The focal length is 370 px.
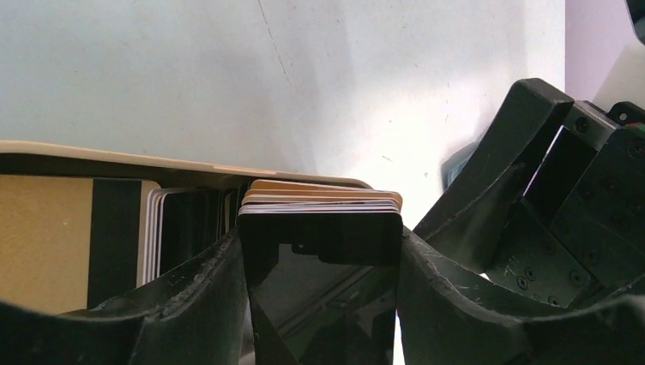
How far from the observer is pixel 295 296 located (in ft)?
0.433

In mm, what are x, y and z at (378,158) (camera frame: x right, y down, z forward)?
(39, -16, 254)

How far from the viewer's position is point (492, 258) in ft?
0.584

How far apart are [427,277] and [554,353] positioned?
4.5 centimetres

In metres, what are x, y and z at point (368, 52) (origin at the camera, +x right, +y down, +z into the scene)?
(0.030, -0.084, 0.240)

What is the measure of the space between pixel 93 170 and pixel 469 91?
1.111ft

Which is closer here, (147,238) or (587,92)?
(147,238)

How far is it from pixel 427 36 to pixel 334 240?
0.757 ft

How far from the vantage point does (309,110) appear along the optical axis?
20.5 cm

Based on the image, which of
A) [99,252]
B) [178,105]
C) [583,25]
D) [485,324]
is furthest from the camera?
[583,25]

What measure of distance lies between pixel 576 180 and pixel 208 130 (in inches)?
5.86

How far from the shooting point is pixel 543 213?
0.151m

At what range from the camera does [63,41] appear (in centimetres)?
12.3

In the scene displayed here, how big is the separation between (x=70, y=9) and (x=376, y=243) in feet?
0.423

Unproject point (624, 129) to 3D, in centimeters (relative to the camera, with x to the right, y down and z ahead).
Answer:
(9.6, -1.7, 11.5)

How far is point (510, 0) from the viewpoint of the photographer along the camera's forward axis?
0.423 metres

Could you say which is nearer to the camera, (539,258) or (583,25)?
(539,258)

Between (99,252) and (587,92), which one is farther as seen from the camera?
(587,92)

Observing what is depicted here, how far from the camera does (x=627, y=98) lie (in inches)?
4.97

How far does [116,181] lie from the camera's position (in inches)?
4.07

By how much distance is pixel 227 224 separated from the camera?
13.9cm

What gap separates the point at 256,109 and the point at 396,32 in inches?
5.36

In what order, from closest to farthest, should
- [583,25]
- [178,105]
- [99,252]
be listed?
[99,252]
[178,105]
[583,25]
